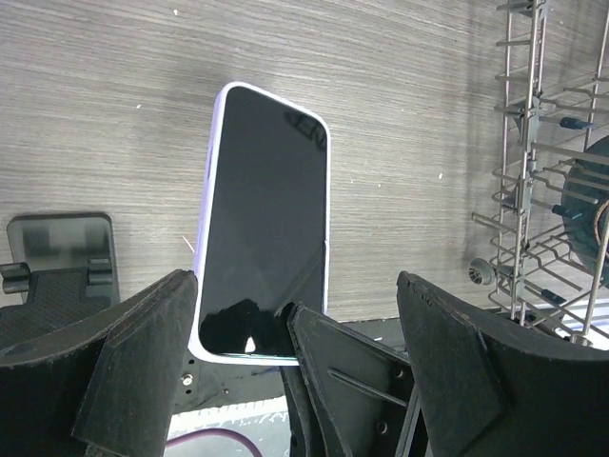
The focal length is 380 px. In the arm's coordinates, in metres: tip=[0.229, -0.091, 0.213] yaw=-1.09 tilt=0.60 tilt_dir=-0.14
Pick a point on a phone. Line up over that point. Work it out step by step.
Phone: pixel (263, 240)
Going straight down, the gripper lands at: (260, 230)
Offset right in the image ≈ 0.001 m
Offset up in the image ≈ -0.005 m
Image right, in the arm's axes = (cos(yaw), sin(yaw)) = (cos(-1.09), sin(-1.09)) = (0.462, -0.887)
Image up, in the arm's axes = (-sin(yaw), cos(yaw)) = (0.887, 0.462)
Move = offset right × image right + offset up × image up = 0.001 × (0.462, -0.887) + (-0.005) × (0.887, 0.462) = (-0.004, -0.003) m
Goal = tip + move = (0.229, -0.091) + (-0.004, -0.003) = (0.225, -0.094) m
Length of the move = √((-0.004)² + (-0.003)²) = 0.005 m
Already lined up (within 0.02 m)? 0.005 < 0.02, so yes
